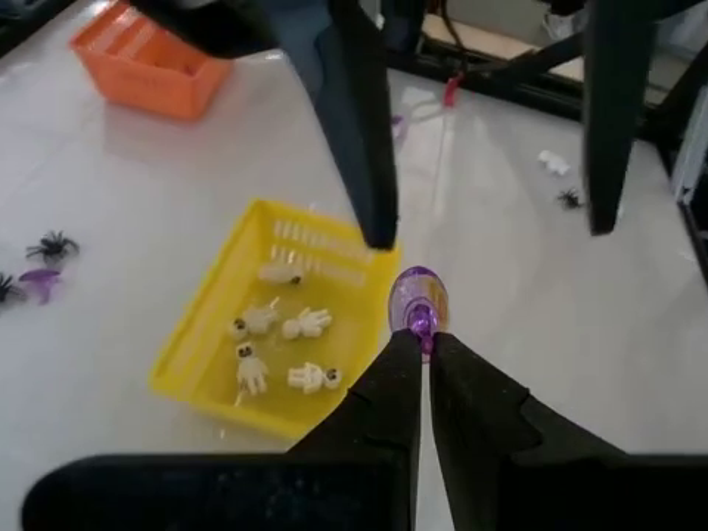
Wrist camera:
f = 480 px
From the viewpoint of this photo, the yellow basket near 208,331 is 30.4 cm away.
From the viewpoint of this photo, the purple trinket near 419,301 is 11.5 cm away.
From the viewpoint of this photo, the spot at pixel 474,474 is 6.9 cm away.
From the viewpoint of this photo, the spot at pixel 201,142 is 44.8 cm away.
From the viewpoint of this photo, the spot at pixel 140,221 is 38.3 cm away.
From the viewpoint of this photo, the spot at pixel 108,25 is 45.5 cm away.
